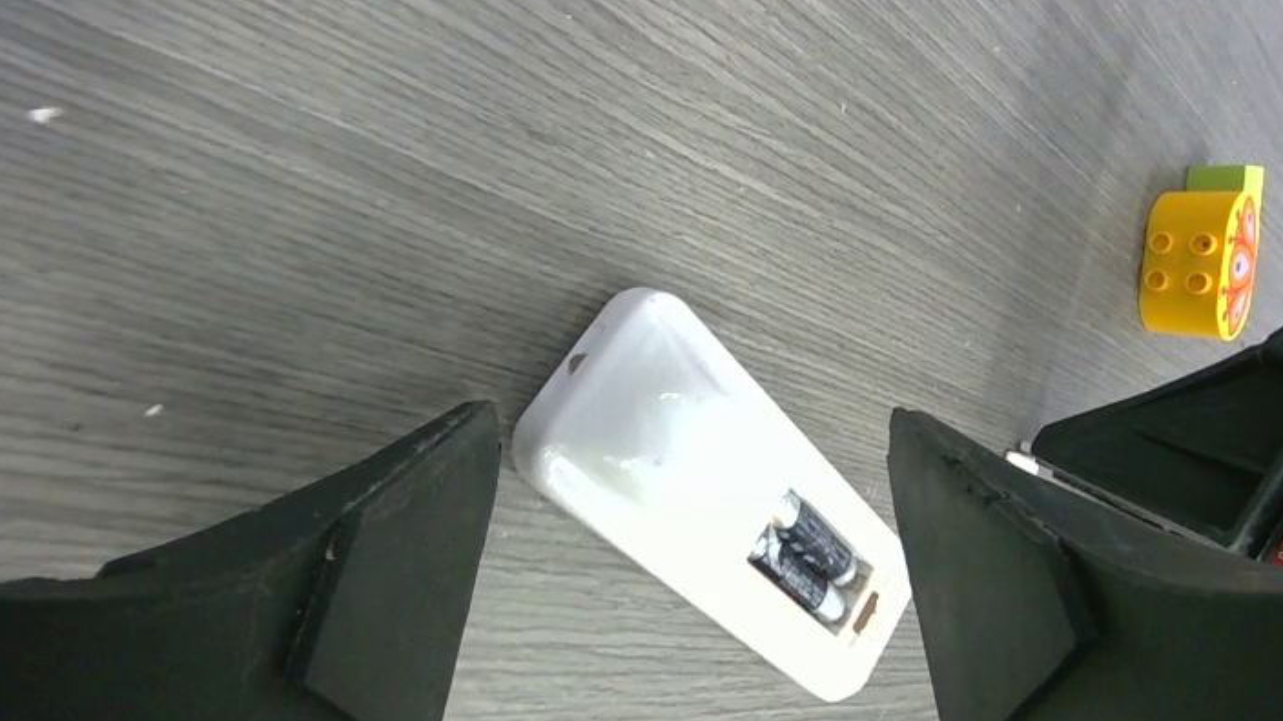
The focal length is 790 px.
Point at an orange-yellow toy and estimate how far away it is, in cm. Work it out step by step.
Position in the image: (1201, 230)
Endpoints: (1147, 243), (1256, 254)
Span in the image = √((1256 - 1147)² + (254 - 243)²) = 110 px
Physical span ≈ 4.7 cm
Depth = focal length × physical span / span in the image = 790 × 4.7 / 110 = 33.8 cm
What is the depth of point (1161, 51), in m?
0.333
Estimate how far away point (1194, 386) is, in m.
0.245
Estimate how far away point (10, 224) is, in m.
0.110
